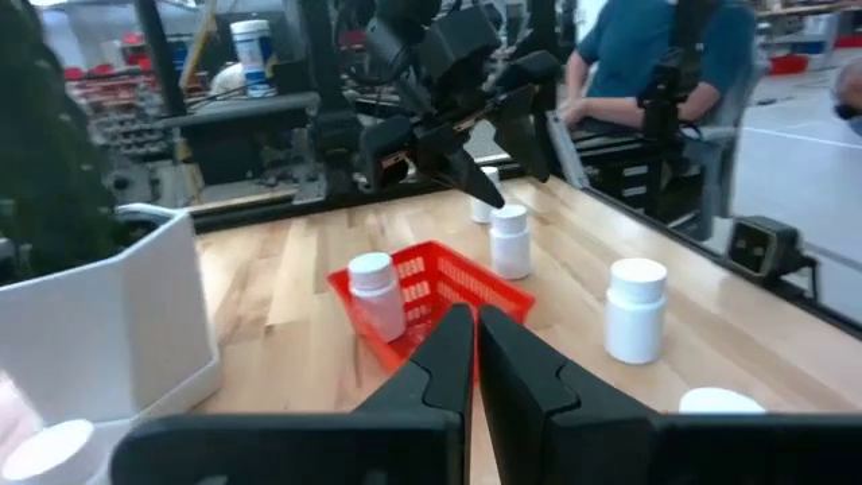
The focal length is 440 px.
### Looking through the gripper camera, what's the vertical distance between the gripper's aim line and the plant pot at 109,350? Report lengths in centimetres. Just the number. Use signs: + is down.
10.4

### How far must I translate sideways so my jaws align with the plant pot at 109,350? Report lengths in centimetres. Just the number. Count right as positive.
-22.2

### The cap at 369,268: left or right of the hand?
left

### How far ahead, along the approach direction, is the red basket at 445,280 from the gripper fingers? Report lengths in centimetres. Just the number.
27.8

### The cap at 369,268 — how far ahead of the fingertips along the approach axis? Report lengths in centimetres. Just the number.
23.4

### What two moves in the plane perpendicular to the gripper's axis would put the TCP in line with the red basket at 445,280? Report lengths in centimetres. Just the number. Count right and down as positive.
-0.2, 11.5

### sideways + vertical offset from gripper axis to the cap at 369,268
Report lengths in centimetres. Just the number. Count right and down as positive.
-6.4, 8.4

